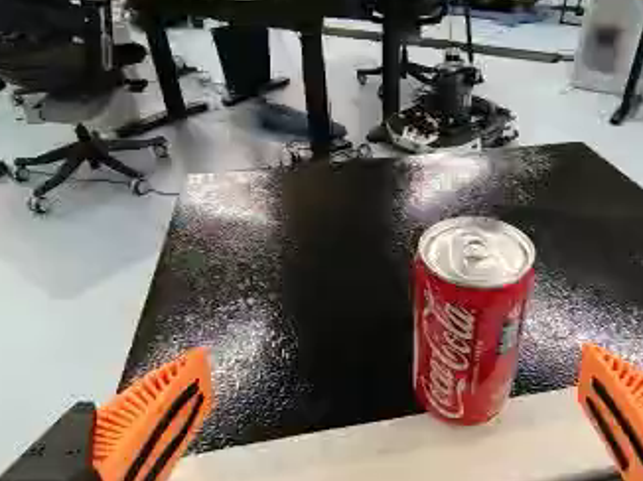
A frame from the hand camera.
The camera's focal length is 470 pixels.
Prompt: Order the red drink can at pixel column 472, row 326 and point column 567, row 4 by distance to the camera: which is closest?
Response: The red drink can at pixel column 472, row 326

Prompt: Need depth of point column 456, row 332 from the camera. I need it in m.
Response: Approx. 0.209 meters

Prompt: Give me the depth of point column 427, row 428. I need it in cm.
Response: Approx. 24.8 centimeters

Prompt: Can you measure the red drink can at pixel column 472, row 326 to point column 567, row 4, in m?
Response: Approx. 6.279 meters

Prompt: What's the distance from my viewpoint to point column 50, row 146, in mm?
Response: Approx. 2737 millimeters

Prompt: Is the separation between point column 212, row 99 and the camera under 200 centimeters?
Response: No

